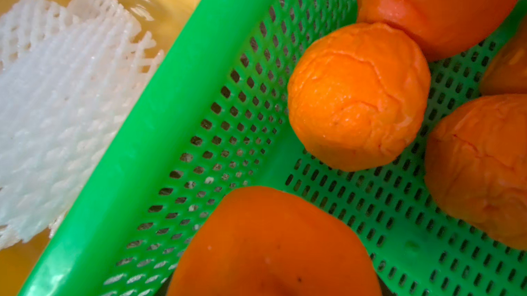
1. Horizontal alignment with the green basket at pixel (x=207, y=139) requires moving which way, left or right? Format: JSON
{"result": "left"}
2. need the TCP aimed at the green basket at pixel (x=207, y=139), camera frame up or down? Format: JSON
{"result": "up"}
3. How far away along the pointing direction is the green basket at pixel (x=207, y=139) from the gripper fingertips (cm)? Format: JSON
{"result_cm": 2.5}
